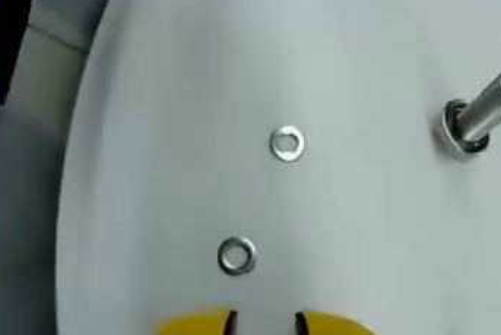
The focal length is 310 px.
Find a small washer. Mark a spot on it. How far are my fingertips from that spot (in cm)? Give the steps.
Where the fingertips would meet: at (260, 319), depth ~ 12.5 cm
Small washer: at (235, 252), depth ~ 15.1 cm
Ahead = object depth - fingertip depth = 15.1 - 12.5 = 2.6 cm
Right of the fingertips ~ -1.2 cm
Down from the fingertips ~ -2.5 cm
Total distance = sqrt(ahead**2 + right**2 + down**2) = sqrt(2.6**2 + (-1.2)**2 + (-2.5)**2) = 3.8 cm
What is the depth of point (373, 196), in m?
0.15
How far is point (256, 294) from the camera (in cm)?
14.4
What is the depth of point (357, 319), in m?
0.14
